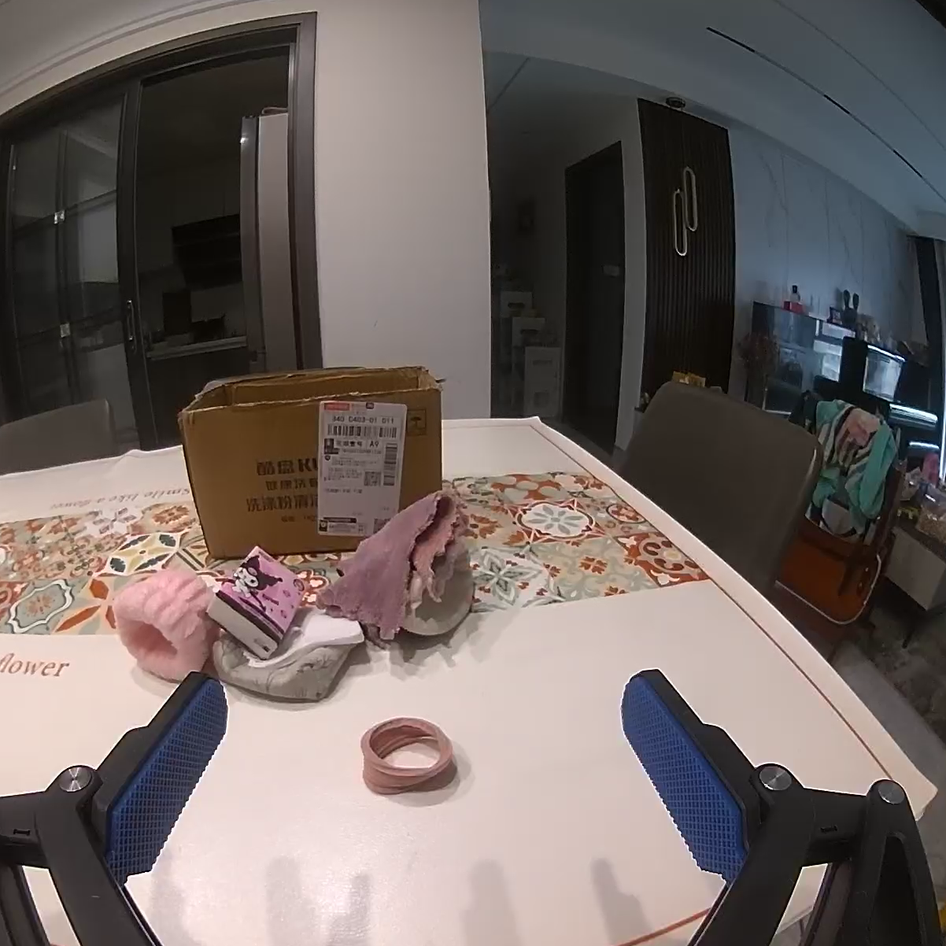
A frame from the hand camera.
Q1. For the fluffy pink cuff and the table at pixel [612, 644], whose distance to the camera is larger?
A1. The table

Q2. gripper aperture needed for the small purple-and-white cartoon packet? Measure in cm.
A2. 5.1 centimeters

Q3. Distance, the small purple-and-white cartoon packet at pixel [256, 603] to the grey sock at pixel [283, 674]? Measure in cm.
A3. 5.1 centimeters

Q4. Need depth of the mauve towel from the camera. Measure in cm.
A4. 32.6 centimeters

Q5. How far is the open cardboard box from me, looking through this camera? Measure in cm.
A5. 41.9 centimeters

